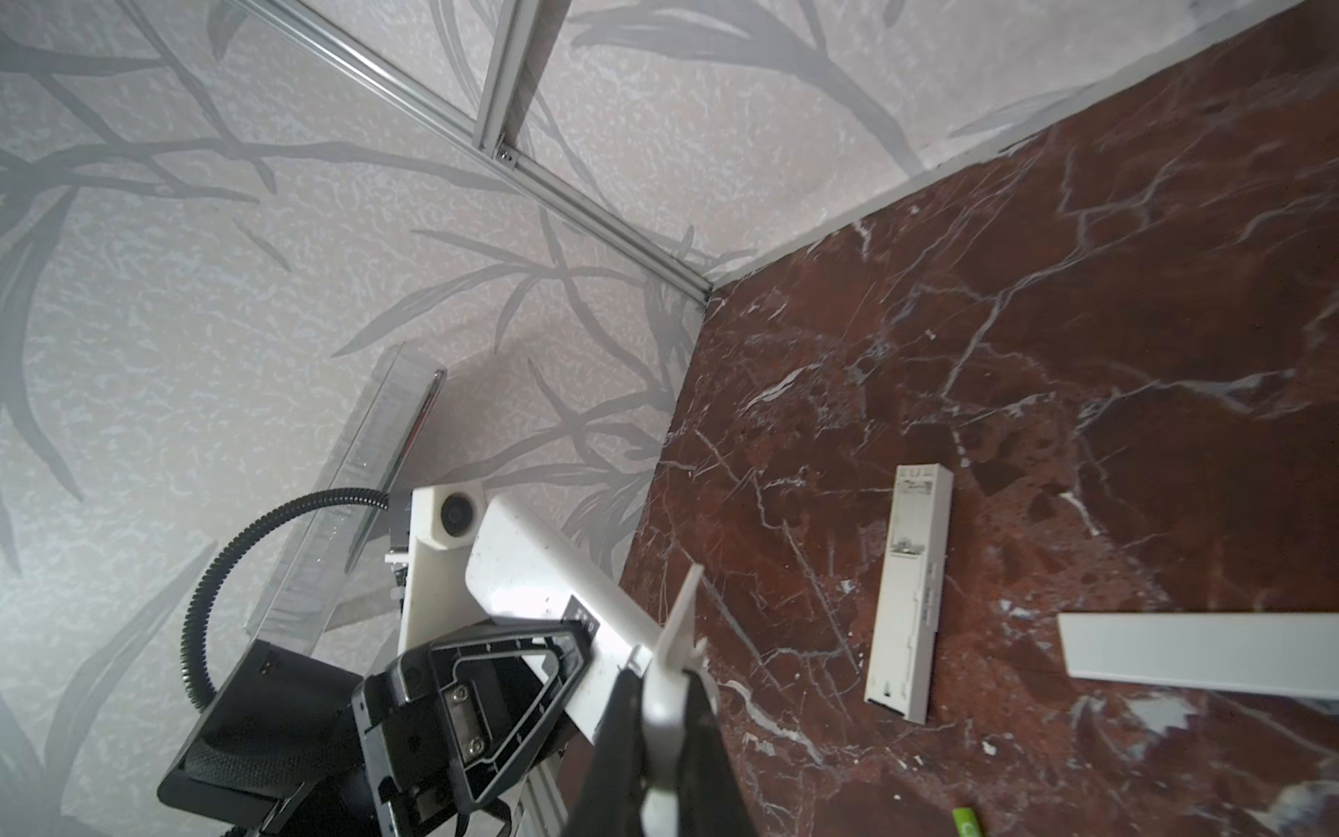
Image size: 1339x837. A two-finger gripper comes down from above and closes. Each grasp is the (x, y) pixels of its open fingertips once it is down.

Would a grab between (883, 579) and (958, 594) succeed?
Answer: Yes

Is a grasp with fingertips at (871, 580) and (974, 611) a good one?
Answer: Yes

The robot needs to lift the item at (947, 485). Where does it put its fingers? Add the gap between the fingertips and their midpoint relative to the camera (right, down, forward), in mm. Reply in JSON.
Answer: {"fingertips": [[879, 575], [963, 606]], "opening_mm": 60, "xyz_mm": [179, 106, 316]}

